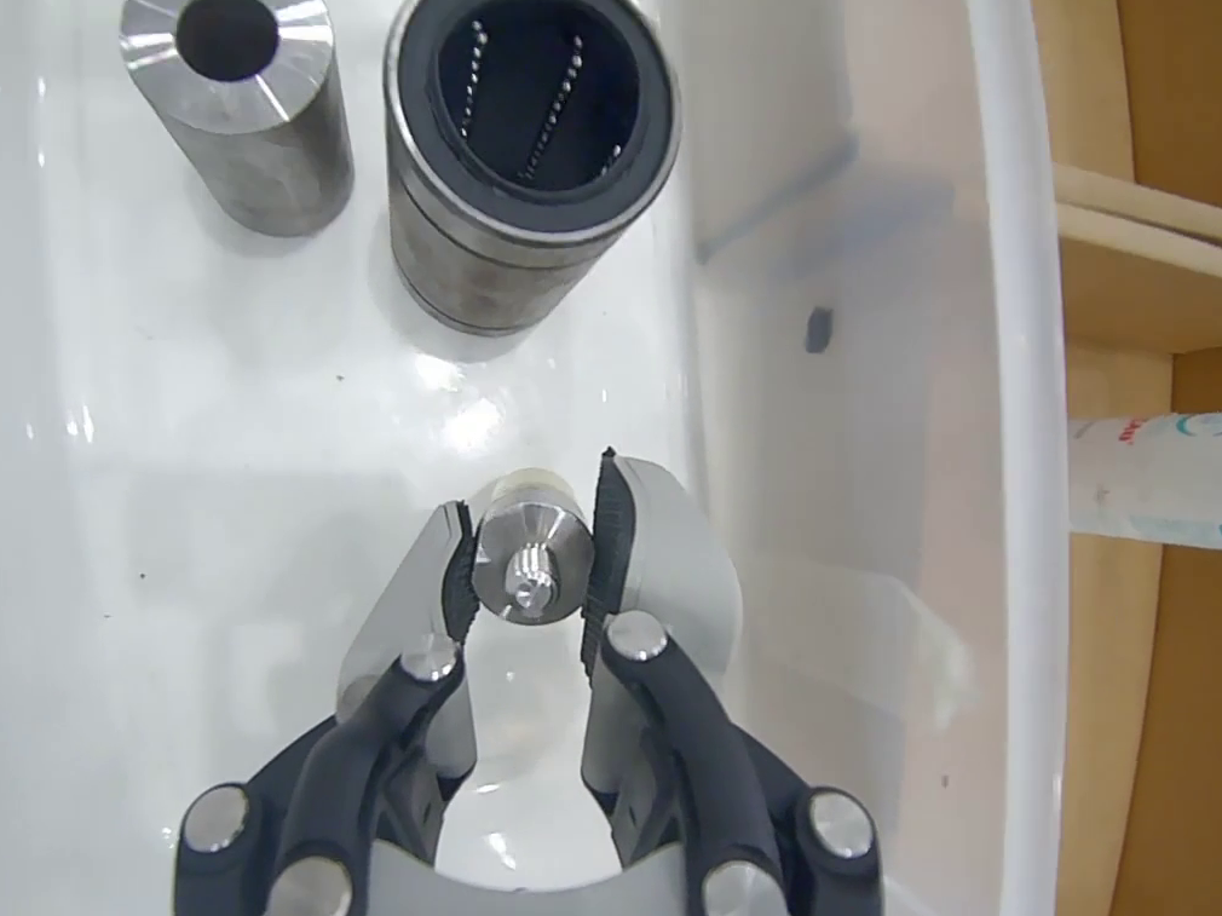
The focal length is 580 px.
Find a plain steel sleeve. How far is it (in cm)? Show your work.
Position in the image: (236, 91)
Endpoints: (173, 140), (332, 29)
Size in the image = √((332 − 173)² + (140 − 29)²) = 194 px
Physical size ≈ 3.7 cm
Depth = focal length × physical size / size in the image = 580 × 3.7 / 194 = 11.1 cm
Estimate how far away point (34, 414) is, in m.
0.136
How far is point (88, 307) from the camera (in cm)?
14.1
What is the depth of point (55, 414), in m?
0.139
